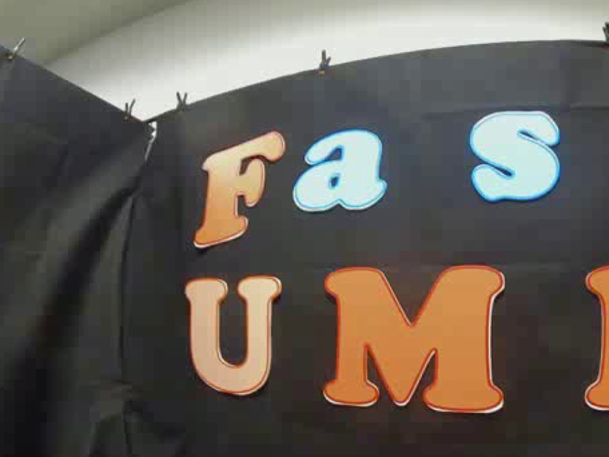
The depth of point x=162, y=162 exceeds that of point x=79, y=409 by 375 mm.
The depth of point x=144, y=287 exceeds that of point x=358, y=197 by 219 mm.
The depth of point x=95, y=187 exceeds that of point x=592, y=28 by 324 mm.
Point x=199, y=258 sits 1046 mm from the camera.
The 3D distance between point x=358, y=197 and point x=592, y=28 comes to 787 mm.
The 3D distance between point x=162, y=162 and point x=199, y=258 comes to 427 mm.
